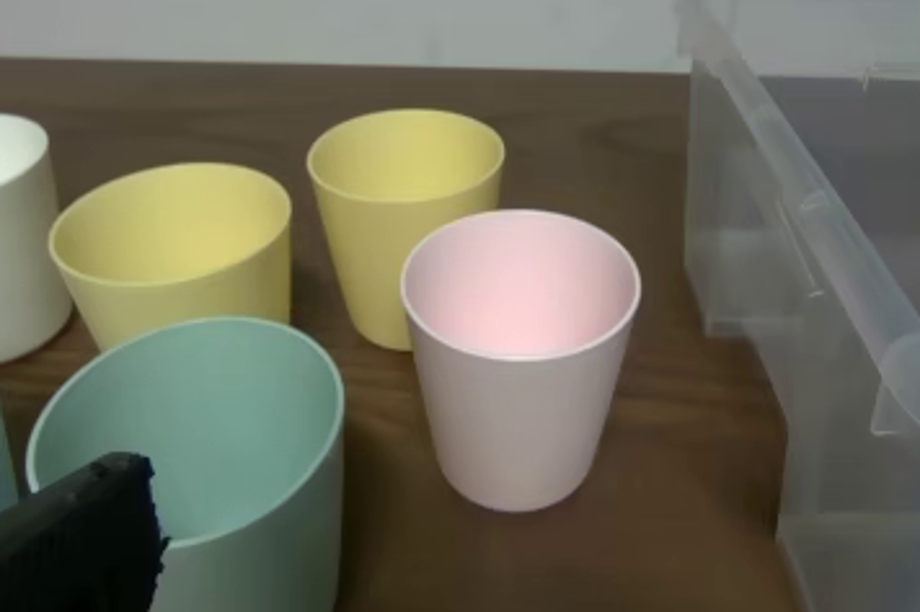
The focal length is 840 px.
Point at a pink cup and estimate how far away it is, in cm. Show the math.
Location: (520, 275)
Opposite edges: (505, 211), (564, 497)
Span in the image = √((564 − 505)² + (497 − 211)²) = 292 px
Actual span ≈ 10.0 cm
Depth = focal length × actual span / span in the image = 840 × 10.0 / 292 = 28.8 cm
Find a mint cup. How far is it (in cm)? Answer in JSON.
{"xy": [215, 398], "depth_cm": 25.3}
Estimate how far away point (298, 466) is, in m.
0.253
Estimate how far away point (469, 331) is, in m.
0.310
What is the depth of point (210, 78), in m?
0.576
